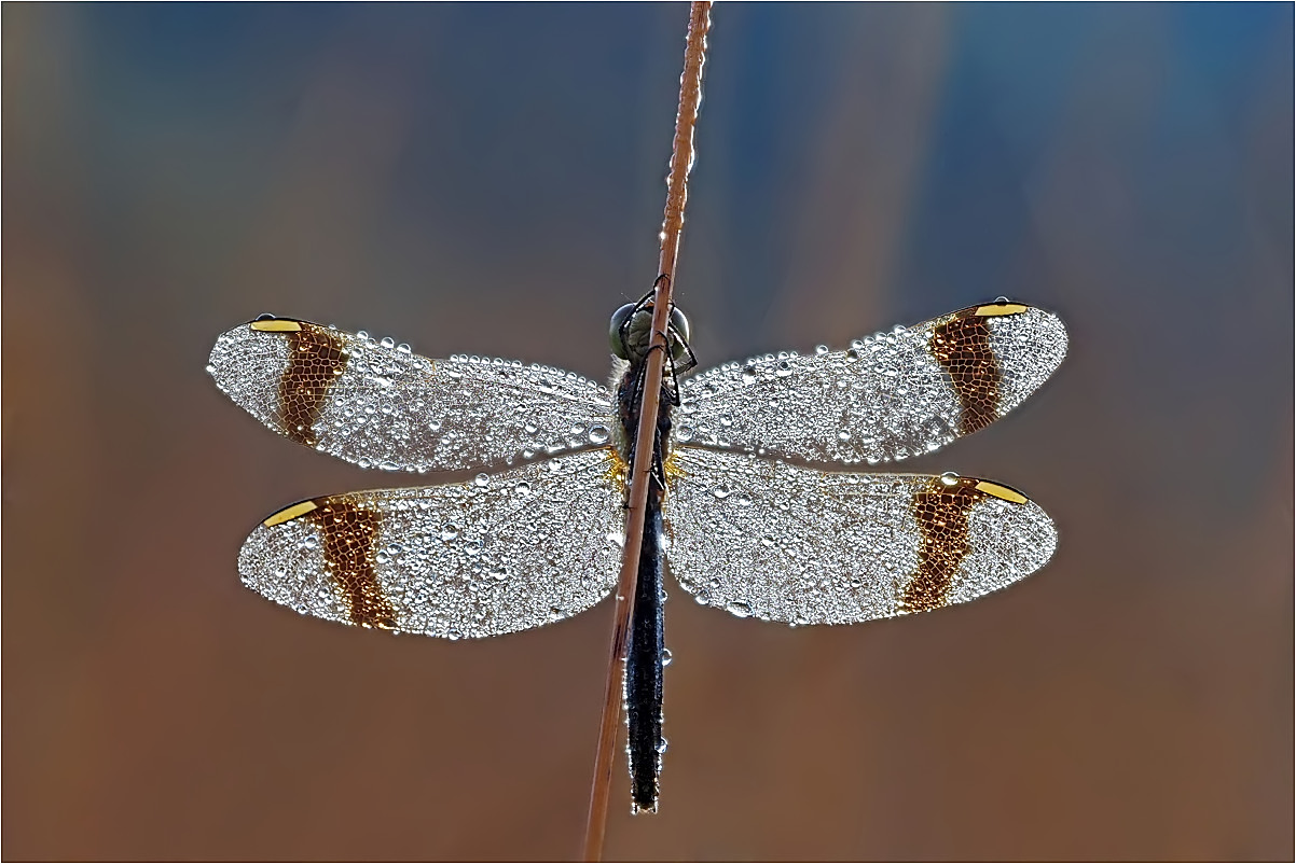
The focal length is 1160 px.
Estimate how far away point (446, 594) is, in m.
0.070
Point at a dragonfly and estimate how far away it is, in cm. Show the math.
Location: (706, 501)
Opposite edges: (246, 541), (1024, 495)
Apparent size = √((1024 - 246)² + (541 - 495)²) = 779 px
Real size ≈ 4.7 cm
Distance from the camera = focal length × real size / apparent size = 1160 × 4.7 / 779 = 7.0 cm
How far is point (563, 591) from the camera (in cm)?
7.2
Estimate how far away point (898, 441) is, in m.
0.070
